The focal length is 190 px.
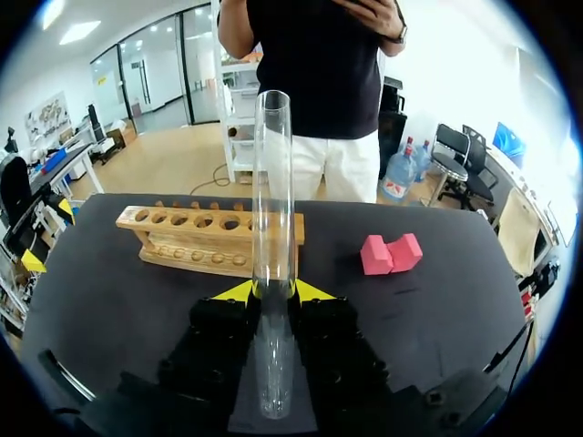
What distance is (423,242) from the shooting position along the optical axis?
0.273 meters

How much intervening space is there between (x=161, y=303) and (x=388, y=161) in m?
1.906

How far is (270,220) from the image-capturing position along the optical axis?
0.319 feet

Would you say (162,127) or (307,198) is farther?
(162,127)

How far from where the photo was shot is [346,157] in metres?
0.492

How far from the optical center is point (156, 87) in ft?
9.110

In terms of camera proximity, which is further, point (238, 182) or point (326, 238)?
point (238, 182)

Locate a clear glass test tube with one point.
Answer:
(273,182)

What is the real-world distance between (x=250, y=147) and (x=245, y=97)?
42.3 centimetres

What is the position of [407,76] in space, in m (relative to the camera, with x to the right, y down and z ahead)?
(1.233, -1.309, 1.186)

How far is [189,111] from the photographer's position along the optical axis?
2819 millimetres

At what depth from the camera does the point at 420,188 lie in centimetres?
166.7

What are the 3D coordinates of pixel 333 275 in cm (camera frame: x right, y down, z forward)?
(7.2, 8.5, 24.0)

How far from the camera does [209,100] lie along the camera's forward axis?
2.799m

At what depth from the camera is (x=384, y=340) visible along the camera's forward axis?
168 millimetres

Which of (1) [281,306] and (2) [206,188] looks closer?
(1) [281,306]

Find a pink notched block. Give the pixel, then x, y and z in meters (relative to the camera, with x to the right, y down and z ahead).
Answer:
(393,253), at (0.163, 0.060, 0.237)

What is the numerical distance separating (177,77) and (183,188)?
2.694 m

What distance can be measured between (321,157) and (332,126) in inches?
4.15

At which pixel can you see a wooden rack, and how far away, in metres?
(210, 238), 0.186 metres
